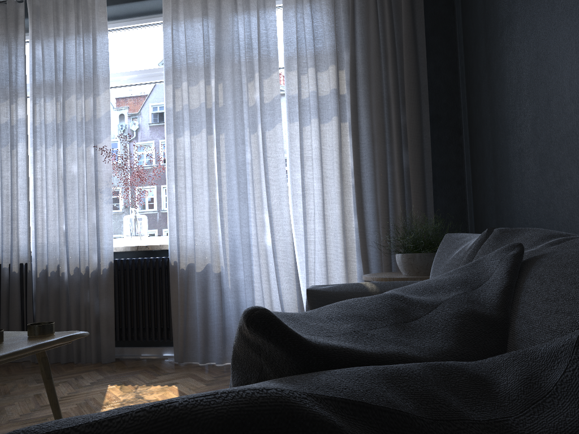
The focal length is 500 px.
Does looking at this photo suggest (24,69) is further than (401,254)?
Yes

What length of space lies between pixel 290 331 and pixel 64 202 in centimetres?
363

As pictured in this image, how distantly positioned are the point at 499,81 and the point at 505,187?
0.48 meters

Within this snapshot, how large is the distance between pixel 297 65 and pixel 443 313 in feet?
9.88

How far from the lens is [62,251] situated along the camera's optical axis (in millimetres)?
3668

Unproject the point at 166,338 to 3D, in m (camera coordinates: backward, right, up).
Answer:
(-3.55, -0.87, -0.81)

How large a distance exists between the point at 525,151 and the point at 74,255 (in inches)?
121

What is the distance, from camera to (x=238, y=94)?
3.44m

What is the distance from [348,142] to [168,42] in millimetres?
1515

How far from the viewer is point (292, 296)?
330cm

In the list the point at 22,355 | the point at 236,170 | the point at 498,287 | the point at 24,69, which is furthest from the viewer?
the point at 24,69

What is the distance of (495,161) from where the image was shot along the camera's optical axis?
2.44 m

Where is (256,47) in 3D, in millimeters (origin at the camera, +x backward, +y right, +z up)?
(-3503, -231, 1239)

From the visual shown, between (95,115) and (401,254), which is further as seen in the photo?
(95,115)

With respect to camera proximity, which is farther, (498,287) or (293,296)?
(293,296)

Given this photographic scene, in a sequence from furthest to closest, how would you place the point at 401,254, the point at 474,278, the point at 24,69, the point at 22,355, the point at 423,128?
the point at 24,69, the point at 423,128, the point at 401,254, the point at 22,355, the point at 474,278

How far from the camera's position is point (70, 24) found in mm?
3776

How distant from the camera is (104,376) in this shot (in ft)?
10.5

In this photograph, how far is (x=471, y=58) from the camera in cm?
294

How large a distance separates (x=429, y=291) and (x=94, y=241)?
335cm

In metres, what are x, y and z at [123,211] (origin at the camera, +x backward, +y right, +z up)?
(-4.06, -1.34, 0.11)

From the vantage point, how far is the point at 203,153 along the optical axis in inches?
139

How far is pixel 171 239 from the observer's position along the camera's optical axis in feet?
11.6
